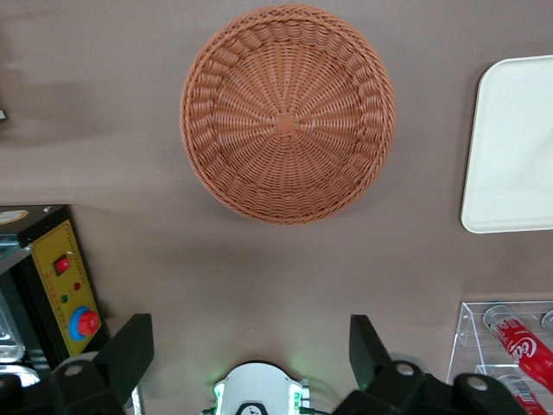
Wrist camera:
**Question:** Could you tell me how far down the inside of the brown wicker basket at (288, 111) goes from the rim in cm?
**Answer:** around 4.5 cm

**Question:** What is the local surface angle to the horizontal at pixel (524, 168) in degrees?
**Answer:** around 0°

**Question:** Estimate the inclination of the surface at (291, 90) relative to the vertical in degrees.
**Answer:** around 90°

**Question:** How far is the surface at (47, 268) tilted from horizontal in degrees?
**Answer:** around 90°

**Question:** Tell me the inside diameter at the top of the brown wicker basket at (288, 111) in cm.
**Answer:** around 27.3 cm

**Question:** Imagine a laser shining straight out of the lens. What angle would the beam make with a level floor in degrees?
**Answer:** around 68°

